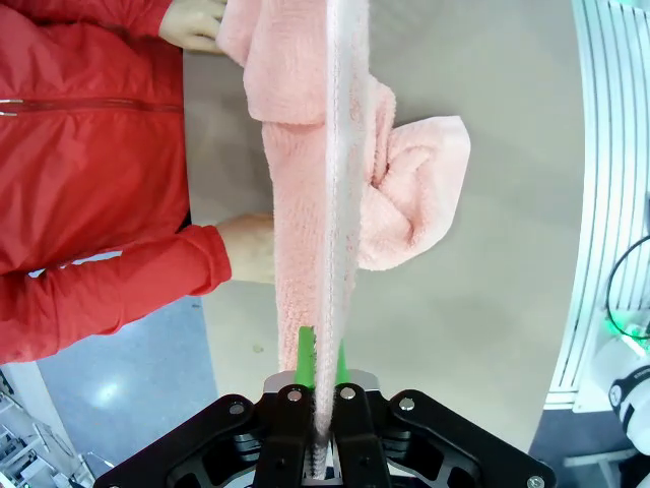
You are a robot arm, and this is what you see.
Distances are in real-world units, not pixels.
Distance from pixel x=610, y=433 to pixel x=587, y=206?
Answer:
1.934 metres
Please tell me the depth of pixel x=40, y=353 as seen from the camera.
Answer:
0.338 metres
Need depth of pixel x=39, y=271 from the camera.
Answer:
0.371 metres
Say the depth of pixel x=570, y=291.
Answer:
0.449 metres
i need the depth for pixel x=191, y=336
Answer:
1.781 metres
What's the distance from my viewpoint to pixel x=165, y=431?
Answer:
2.080 metres
